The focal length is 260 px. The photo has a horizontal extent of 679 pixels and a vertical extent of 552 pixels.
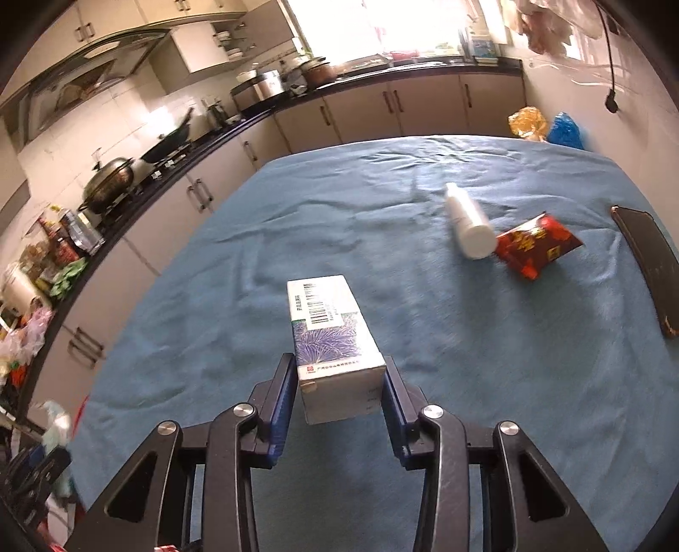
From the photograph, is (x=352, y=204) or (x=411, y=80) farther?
(x=411, y=80)

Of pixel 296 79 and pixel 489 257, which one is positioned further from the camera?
pixel 296 79

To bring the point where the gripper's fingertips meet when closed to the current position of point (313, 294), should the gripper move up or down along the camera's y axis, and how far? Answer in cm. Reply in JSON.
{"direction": "up", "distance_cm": 3.6}

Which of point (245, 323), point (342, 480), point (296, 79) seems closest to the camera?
point (342, 480)

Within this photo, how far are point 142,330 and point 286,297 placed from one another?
0.704 feet

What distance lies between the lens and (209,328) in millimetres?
227

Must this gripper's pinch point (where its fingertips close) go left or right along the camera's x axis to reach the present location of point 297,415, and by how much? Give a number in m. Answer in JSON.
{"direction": "left", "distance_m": 0.024}

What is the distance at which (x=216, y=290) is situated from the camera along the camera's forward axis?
0.864 ft

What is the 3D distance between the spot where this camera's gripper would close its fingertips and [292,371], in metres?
0.03

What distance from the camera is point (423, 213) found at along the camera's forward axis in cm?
23.4

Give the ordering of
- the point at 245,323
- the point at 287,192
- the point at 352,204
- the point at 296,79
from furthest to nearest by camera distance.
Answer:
the point at 296,79
the point at 287,192
the point at 352,204
the point at 245,323

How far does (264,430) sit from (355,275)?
0.512ft

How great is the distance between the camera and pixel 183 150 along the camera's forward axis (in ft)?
3.40

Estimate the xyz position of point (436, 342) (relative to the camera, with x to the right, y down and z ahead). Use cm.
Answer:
(6.4, 3.0, 15.2)

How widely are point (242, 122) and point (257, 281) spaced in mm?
1420

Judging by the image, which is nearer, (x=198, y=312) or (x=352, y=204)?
(x=198, y=312)

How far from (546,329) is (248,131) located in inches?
58.41

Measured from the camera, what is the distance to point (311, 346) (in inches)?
4.14

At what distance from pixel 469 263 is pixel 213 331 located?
0.23 meters

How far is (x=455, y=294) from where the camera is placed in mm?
169

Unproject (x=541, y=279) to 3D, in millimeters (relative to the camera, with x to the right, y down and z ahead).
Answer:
(153, -10, 147)

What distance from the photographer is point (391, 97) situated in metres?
1.02

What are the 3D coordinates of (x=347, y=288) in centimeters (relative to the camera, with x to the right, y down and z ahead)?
(0.7, -0.3, 13.9)

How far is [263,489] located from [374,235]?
222 millimetres

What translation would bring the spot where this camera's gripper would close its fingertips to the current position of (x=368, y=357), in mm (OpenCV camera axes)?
(12, -12, -31)

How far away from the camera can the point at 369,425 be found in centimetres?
13.3

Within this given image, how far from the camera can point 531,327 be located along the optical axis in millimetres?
131
